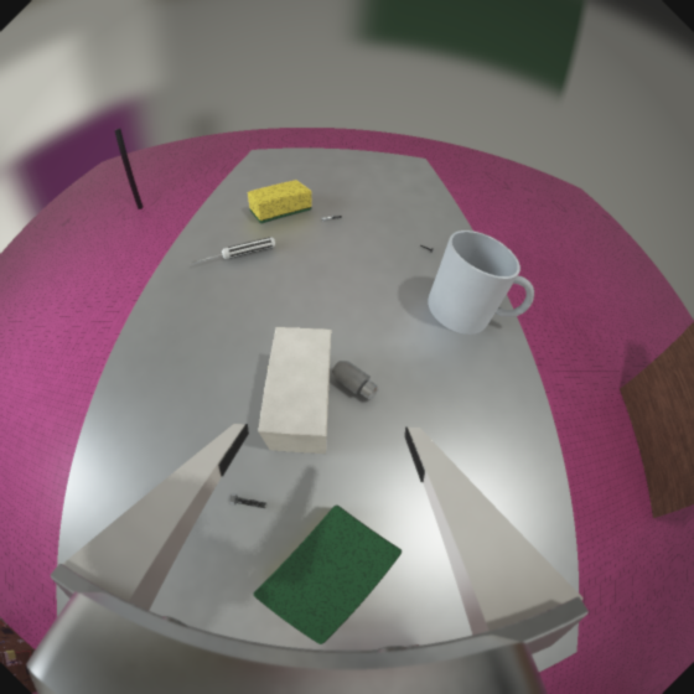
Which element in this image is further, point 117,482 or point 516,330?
point 516,330

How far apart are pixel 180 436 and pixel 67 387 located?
1.334 metres

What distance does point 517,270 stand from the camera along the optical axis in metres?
0.274

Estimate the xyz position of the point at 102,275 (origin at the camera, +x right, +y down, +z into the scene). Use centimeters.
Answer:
(-154.7, -45.0, 134.6)

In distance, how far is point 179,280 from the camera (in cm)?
36.1

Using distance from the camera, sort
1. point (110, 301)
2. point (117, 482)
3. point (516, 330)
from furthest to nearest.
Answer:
point (110, 301)
point (516, 330)
point (117, 482)

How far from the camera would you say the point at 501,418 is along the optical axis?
10.73 inches

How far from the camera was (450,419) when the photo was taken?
0.886 feet

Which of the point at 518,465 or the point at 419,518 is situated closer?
the point at 419,518

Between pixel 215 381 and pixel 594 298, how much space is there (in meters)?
2.345

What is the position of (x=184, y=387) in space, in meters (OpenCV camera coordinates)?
(-0.169, 0.042, 0.269)

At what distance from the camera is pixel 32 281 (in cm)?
131.7

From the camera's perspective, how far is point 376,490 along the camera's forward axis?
0.227 m

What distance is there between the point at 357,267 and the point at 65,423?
1.383 meters

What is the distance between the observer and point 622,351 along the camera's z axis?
128.1 centimetres

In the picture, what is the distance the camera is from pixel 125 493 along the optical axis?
195mm

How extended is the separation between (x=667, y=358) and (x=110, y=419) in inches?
74.01

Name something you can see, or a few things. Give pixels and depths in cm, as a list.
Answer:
- bolt (247, 501): 20.7 cm
- plug (355, 379): 26.6 cm
- sponge (329, 575): 15.7 cm
- mug (472, 289): 28.2 cm
- screwdriver (243, 249): 38.6 cm
- box (296, 390): 22.0 cm
